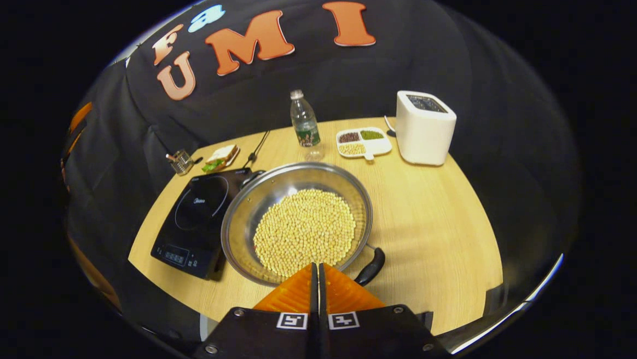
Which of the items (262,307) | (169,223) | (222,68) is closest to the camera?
(262,307)

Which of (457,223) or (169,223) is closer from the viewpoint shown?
(457,223)

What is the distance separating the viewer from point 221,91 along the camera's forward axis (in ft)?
1.904

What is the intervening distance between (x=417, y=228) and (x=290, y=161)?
380 mm

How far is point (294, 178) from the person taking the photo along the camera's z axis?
1.129 feet

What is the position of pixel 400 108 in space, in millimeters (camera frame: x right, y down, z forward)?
(202, -201, 365)

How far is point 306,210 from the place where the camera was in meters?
0.312

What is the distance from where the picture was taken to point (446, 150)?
12.53 inches

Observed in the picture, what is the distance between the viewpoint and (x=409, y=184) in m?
0.334

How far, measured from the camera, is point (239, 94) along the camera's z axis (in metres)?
0.606

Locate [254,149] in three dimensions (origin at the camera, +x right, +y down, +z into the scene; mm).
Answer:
(-232, -125, 602)

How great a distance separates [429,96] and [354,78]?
1.018 feet

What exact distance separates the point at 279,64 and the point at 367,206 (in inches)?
25.60

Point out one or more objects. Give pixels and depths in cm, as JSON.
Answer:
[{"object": "shiny round pot", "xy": [244, 217], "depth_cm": 29.9}]

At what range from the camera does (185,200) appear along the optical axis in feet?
1.223

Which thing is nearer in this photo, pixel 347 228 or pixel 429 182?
pixel 347 228

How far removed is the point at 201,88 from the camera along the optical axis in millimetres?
543

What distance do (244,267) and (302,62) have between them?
716 mm
